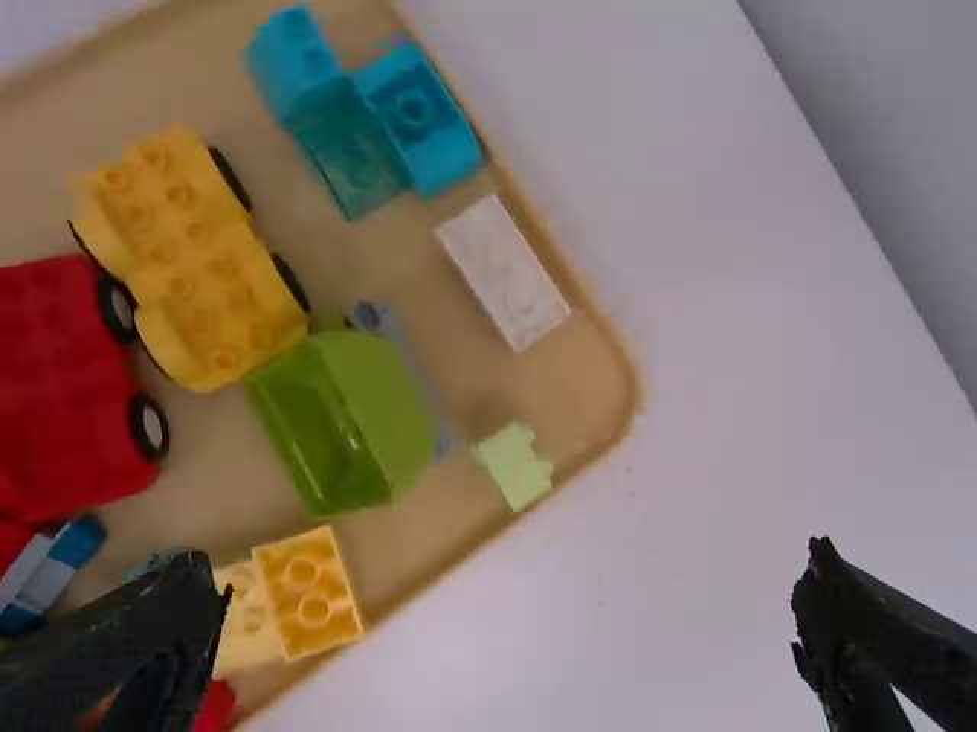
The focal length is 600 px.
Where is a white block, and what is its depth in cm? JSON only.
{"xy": [504, 272], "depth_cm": 26.9}
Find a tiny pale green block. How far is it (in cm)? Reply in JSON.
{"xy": [516, 465], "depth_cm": 24.9}
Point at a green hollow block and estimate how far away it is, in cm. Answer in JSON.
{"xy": [342, 421], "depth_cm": 21.4}
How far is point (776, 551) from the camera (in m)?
0.30
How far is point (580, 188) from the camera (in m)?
0.29
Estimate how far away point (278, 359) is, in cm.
23.8
